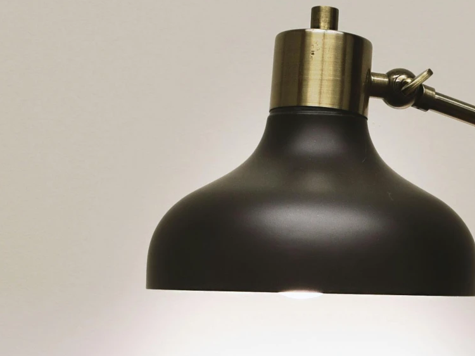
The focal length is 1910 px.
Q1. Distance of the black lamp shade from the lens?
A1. roughly 95.6 centimeters

